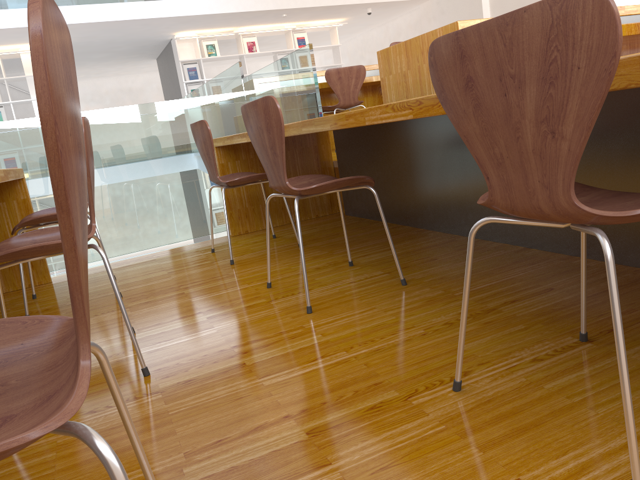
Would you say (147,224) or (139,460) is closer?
(139,460)

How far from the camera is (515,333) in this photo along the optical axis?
1.38m

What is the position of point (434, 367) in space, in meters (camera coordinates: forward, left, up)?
(1.27, -0.26, -0.29)

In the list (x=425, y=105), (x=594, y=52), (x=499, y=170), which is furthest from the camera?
(x=425, y=105)

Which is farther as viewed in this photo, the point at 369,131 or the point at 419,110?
the point at 369,131

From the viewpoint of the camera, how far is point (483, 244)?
2300mm

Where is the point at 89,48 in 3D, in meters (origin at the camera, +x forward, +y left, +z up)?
(8.70, 3.63, 3.01)

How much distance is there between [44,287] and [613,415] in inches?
105

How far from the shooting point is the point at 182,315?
1.97m

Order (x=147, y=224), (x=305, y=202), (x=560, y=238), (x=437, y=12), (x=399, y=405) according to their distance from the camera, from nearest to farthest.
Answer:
1. (x=399, y=405)
2. (x=560, y=238)
3. (x=147, y=224)
4. (x=305, y=202)
5. (x=437, y=12)

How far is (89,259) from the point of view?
123 inches

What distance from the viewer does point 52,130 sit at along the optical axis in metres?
0.36

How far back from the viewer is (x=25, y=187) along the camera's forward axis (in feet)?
9.23

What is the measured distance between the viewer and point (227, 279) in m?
2.39

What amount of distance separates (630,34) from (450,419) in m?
2.07

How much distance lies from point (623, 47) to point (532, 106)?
8.67 ft

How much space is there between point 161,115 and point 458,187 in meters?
1.78

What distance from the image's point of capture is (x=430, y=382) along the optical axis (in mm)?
1202

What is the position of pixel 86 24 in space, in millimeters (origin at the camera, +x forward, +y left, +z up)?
(7170, 3020, 2793)

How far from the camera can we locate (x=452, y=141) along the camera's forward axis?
94.9 inches

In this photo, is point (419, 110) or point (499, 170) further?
point (419, 110)

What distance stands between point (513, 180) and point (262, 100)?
3.35 feet

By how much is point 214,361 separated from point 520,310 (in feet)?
2.80
